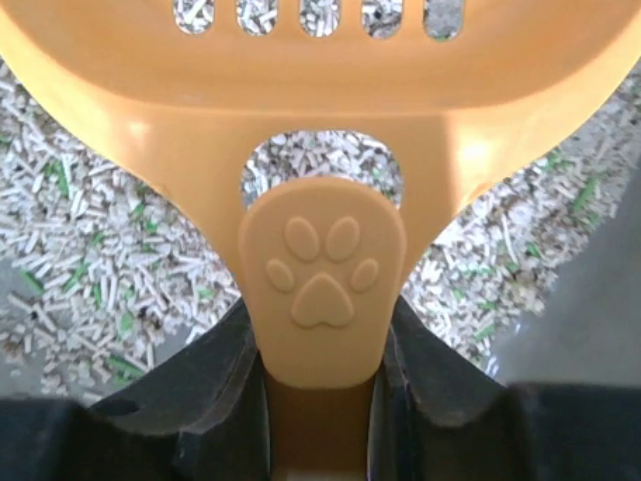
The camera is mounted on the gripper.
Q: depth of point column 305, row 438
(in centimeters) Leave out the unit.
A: 10.2
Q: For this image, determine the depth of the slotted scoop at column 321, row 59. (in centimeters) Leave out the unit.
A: 9.5
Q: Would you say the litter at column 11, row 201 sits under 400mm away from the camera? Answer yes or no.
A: Yes.
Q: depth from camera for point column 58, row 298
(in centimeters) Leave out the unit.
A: 18.0
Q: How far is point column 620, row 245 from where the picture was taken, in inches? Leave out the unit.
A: 7.4
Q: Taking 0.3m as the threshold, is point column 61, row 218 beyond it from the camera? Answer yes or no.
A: No.
